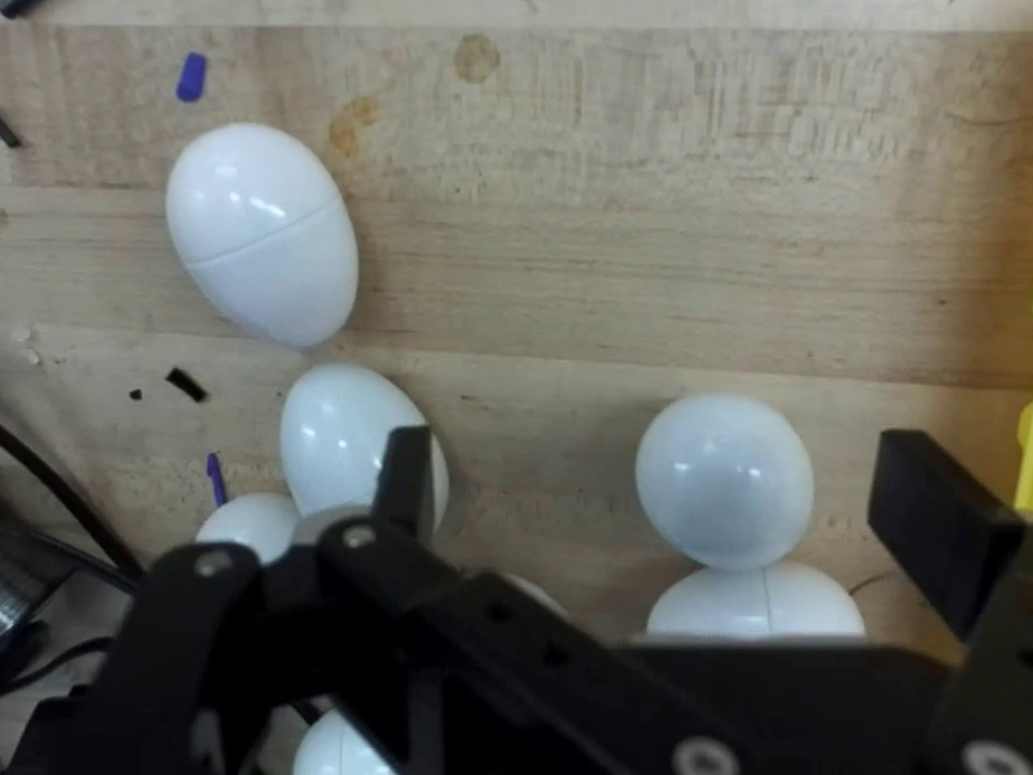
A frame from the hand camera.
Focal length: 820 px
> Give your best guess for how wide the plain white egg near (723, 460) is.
about 4.6 centimetres
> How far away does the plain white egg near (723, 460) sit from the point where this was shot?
about 20.9 centimetres
